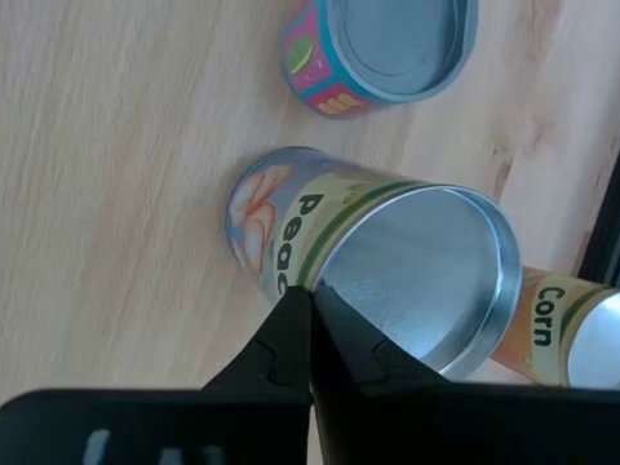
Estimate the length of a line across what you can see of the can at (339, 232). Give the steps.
Real size ~ 12.5 cm
Opposite edges: (235, 188), (514, 306)
Apparent size = sqrt((514 - 235)**2 + (306 - 188)**2) = 303 px
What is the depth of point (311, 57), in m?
0.181
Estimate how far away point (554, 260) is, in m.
0.322
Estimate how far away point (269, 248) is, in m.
0.147
